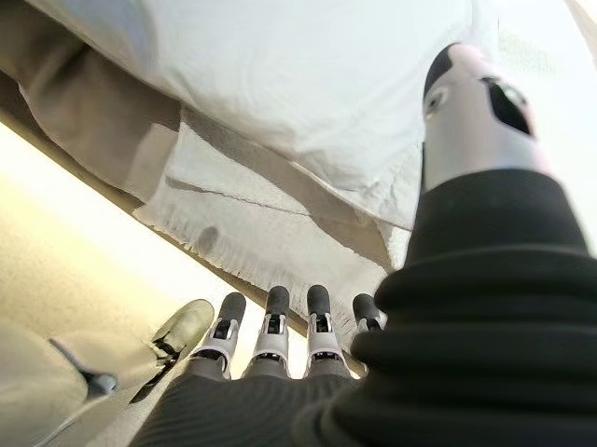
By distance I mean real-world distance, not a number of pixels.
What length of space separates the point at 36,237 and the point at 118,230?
0.106m

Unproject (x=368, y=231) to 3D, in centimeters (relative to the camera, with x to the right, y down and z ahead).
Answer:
(8.8, 0.6, 32.7)

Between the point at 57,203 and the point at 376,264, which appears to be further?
the point at 57,203

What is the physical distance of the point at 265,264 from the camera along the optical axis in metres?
0.346

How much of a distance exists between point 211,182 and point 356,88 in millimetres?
184

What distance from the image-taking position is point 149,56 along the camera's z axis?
0.851 ft

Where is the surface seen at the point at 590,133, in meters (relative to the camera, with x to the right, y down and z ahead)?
(0.375, -0.117, 0.360)

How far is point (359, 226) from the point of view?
0.327m

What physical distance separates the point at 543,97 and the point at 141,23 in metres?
0.433

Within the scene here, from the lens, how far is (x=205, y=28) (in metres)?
0.257

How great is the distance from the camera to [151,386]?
434 millimetres

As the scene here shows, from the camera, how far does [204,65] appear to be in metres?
0.263

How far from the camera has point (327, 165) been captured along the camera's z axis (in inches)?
12.44

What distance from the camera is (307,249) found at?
331 millimetres

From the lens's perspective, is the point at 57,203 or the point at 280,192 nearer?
the point at 280,192

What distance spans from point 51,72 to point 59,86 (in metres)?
0.017

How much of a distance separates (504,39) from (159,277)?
0.578 meters

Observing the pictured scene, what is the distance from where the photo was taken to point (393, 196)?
0.999 ft

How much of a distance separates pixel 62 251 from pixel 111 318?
0.128 m

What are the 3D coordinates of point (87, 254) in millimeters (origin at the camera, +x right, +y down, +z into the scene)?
(-326, 45, 460)
